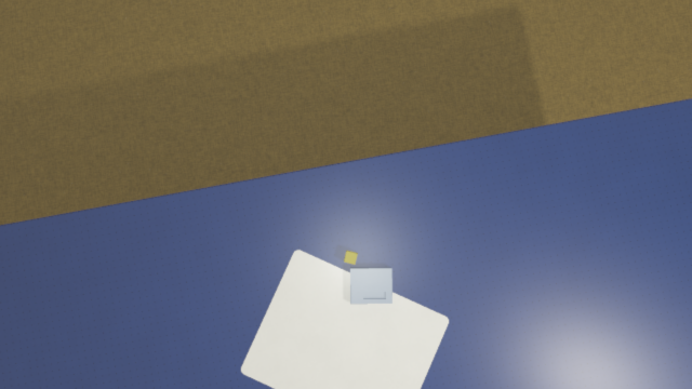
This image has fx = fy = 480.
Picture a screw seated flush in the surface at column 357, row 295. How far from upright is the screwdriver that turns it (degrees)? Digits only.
2

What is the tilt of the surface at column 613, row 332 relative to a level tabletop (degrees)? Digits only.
0

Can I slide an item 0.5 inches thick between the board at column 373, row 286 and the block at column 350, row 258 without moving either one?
no

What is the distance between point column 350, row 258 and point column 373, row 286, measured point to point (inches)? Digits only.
2.6

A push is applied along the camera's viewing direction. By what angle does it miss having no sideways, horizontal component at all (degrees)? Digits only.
4

